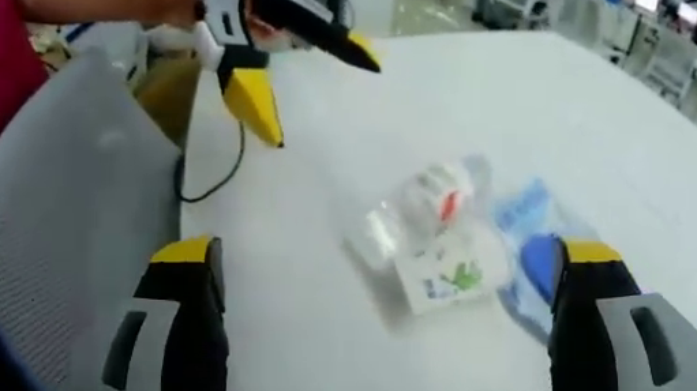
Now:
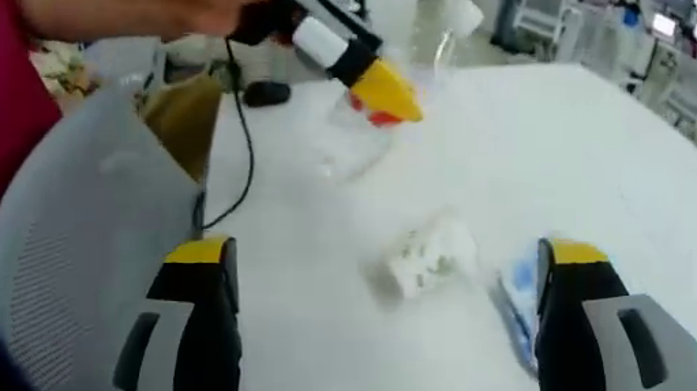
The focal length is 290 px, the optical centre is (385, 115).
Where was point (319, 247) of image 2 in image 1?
[295, 199]
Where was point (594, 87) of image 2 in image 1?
[573, 55]
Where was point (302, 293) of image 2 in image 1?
[277, 245]
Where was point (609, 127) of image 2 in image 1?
[588, 90]
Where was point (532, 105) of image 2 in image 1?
[509, 68]
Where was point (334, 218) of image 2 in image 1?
[310, 172]
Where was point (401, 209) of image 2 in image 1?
[376, 161]
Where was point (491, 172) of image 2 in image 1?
[467, 127]
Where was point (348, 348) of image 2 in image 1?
[324, 299]
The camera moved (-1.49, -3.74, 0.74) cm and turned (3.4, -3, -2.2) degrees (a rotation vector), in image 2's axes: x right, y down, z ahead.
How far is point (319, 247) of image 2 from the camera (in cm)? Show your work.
Same point in image 1: (295, 199)
Lens distortion: too large to triangulate
Depth by eye ≈ 28.4 cm
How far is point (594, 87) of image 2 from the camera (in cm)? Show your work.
Same point in image 1: (573, 55)
Lens distortion: too large to triangulate
Depth by eye ≈ 76.1 cm
